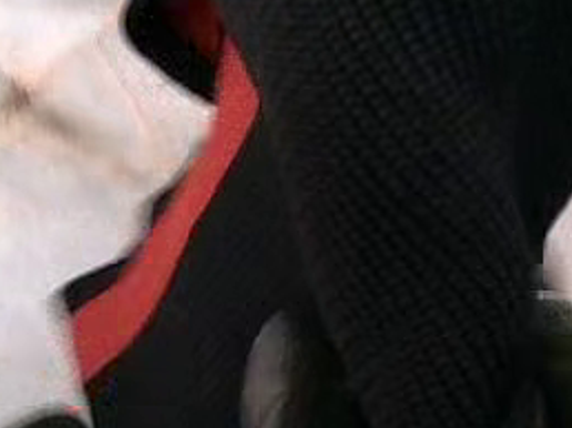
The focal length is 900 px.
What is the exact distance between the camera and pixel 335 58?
2.46 inches

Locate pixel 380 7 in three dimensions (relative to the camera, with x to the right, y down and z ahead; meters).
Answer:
(0.006, -0.014, 0.061)

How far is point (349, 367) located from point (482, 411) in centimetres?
1.0

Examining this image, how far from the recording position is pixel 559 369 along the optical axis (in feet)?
0.22

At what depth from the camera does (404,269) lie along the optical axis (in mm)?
61

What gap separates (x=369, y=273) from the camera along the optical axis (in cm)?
6.2

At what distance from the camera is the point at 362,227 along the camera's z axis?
2.44 inches

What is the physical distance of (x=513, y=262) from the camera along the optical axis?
0.06 meters

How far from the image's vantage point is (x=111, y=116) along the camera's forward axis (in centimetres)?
92.7

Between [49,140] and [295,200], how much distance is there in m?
0.88

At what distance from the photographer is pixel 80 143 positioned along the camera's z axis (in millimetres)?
913

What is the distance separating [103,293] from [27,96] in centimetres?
82.7

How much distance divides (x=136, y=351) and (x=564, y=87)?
3.64 inches

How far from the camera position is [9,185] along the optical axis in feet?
2.91

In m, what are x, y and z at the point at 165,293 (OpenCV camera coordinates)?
(-0.018, 0.012, 0.132)

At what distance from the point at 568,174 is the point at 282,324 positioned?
0.03 m

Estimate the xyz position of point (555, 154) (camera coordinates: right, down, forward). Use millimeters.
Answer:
(21, -5, 70)
